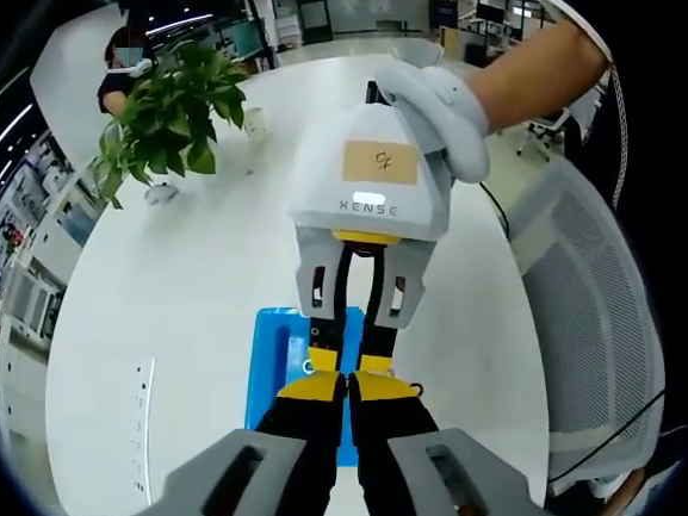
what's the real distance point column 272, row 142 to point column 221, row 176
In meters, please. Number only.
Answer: 0.162
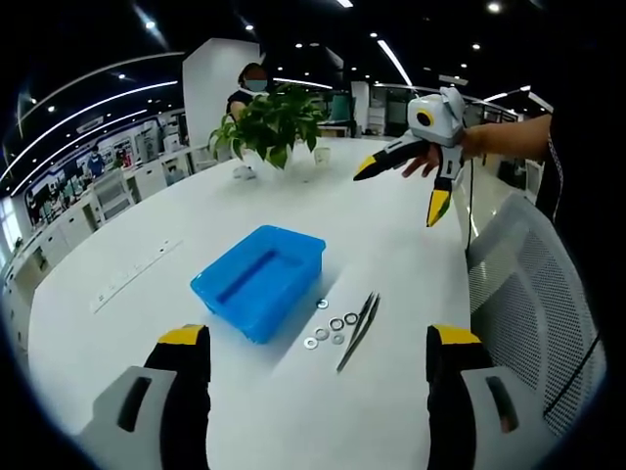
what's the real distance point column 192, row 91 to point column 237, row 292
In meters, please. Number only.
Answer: 4.046
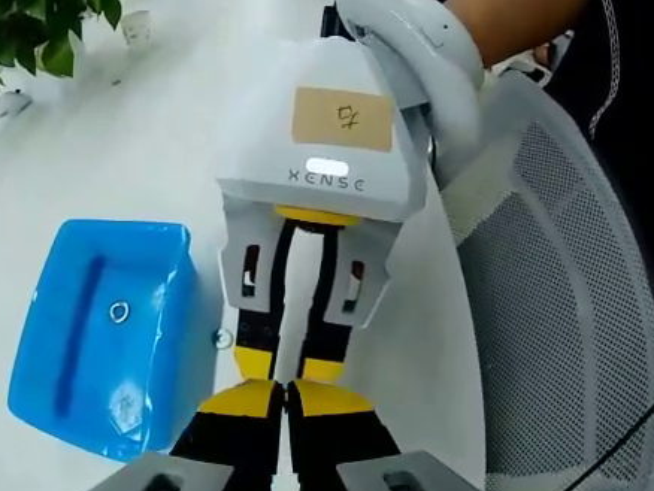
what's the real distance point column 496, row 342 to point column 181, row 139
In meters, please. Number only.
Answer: 0.421
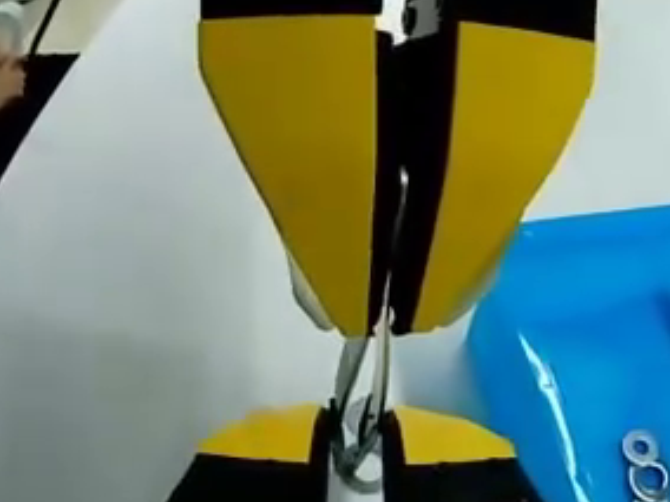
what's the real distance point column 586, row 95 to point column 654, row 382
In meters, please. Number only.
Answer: 0.160
